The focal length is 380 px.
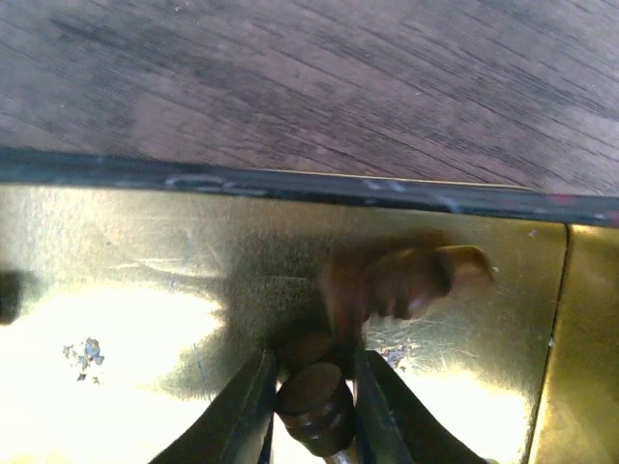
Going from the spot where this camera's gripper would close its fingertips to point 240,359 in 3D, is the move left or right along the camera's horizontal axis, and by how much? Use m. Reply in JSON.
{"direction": "left", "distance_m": 0.020}

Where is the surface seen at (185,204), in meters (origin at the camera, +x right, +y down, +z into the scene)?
(-0.031, -0.007, 0.091)

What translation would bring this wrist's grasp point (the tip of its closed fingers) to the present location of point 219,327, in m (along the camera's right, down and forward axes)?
(-0.025, -0.011, 0.001)

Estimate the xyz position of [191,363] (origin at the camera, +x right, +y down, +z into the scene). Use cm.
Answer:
(-3.1, 3.3, 9.8)

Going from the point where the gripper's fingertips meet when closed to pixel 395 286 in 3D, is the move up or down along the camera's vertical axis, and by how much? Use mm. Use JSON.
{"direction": "up", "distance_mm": 22}

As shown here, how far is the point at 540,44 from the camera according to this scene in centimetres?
9.2

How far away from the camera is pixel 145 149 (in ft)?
0.29

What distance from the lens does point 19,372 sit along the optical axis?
0.311 feet

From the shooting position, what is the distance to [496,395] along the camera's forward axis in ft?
0.34

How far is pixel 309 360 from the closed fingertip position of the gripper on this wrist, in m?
0.004

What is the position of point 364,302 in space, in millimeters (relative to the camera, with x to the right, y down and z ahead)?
(13, 17, 97)

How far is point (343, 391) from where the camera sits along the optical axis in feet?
0.28

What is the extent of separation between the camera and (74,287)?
9.2cm

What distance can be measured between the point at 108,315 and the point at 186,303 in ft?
0.06

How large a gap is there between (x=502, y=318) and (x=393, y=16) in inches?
3.20

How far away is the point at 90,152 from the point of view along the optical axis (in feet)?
0.29

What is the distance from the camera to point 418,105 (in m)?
0.09

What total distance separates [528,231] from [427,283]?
30mm

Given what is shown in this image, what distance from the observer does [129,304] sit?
9.4cm

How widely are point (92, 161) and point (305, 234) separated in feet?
0.17

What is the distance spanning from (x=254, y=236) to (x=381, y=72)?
50 millimetres

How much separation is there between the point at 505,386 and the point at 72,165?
0.12 metres
